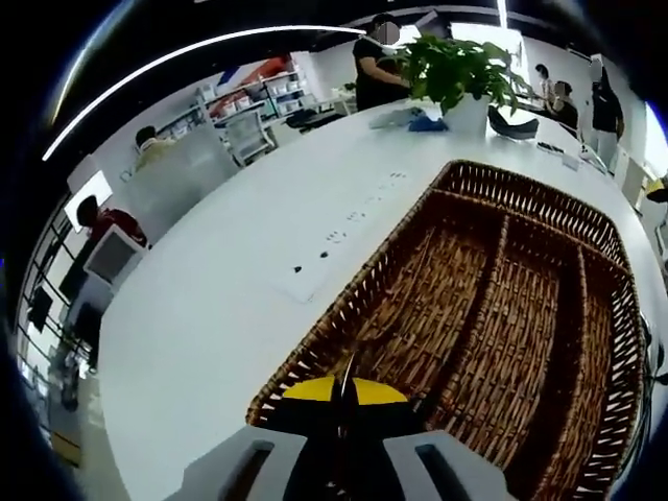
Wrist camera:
* **far object point (259,102) vs point (361,168):** Point (259,102).
* **viewer distance to point (303,92):** 359.5 centimeters.
* **point (324,163) depth from viewpoint:** 45.7 centimeters.
* **point (255,392)/point (168,252) farther from lens:** Point (168,252).
